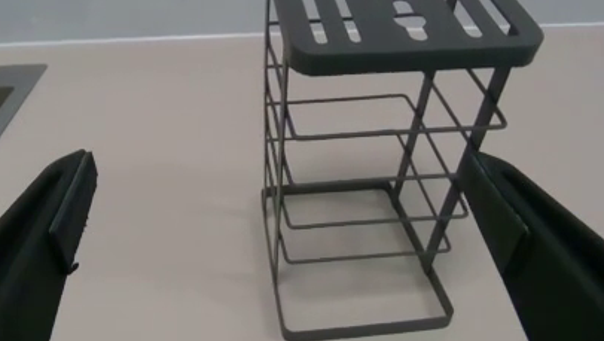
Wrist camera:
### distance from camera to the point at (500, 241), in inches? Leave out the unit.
4.5

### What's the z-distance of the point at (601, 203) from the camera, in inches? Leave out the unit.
17.2

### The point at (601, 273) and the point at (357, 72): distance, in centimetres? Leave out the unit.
12.9

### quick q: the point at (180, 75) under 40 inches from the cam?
yes

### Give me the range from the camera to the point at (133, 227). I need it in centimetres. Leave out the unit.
39.1

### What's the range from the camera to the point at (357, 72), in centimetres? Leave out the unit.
20.3

